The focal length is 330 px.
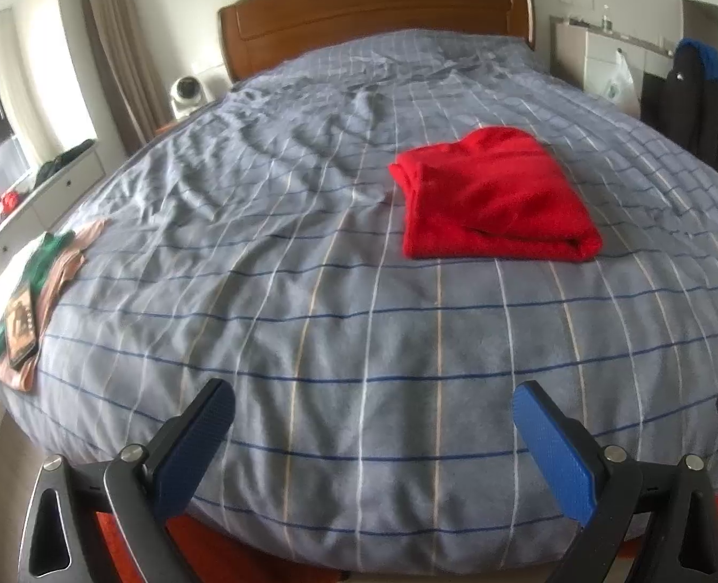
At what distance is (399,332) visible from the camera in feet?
0.748

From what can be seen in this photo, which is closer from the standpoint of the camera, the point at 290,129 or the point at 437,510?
the point at 437,510

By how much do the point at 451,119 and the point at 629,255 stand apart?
1.374 feet

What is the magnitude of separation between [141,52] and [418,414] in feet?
8.842

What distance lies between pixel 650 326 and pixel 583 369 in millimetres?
82

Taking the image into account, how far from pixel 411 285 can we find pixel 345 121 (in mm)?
474

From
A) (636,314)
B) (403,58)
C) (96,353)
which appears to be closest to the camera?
(636,314)

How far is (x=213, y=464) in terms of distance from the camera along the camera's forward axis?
0.626 feet

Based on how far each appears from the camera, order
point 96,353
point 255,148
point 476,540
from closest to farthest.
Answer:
point 476,540, point 96,353, point 255,148

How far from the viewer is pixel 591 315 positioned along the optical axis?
0.203m

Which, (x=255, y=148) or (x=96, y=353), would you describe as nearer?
(x=96, y=353)

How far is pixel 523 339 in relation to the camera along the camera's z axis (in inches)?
8.11

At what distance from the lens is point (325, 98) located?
0.814 meters

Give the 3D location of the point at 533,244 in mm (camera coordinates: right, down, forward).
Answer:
(146, -40, 247)

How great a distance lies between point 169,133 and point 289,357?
111.3cm

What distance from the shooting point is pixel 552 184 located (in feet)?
0.841

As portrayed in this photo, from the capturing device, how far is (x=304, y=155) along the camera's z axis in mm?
479

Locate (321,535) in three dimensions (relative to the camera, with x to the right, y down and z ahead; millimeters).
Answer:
(-26, 155, 166)

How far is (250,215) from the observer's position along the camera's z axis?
381 mm

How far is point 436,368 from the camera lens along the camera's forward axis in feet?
0.679

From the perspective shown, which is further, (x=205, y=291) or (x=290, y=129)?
(x=290, y=129)

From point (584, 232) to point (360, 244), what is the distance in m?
0.203

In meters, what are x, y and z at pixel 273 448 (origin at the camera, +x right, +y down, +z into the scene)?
(-0.057, 0.103, 0.195)
